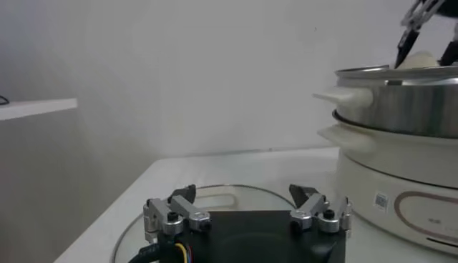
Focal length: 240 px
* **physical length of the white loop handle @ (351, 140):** 85 millimeters
